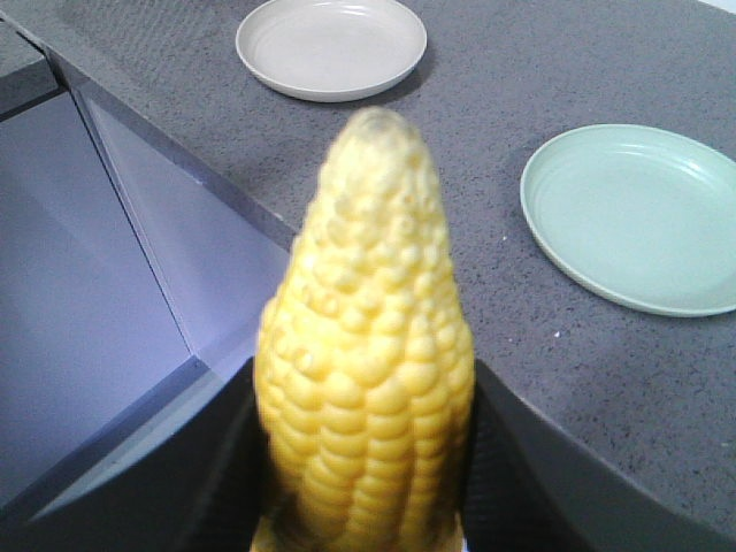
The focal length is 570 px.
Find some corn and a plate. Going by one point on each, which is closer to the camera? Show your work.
Corn: pixel (363, 357), depth ≈ 8.5 cm
Plate: pixel (629, 204), depth ≈ 46.9 cm
Comparison: 8.5 < 46.9
Closer to the camera: corn
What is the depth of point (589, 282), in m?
0.41
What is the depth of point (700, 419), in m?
0.36
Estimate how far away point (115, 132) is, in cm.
66.5
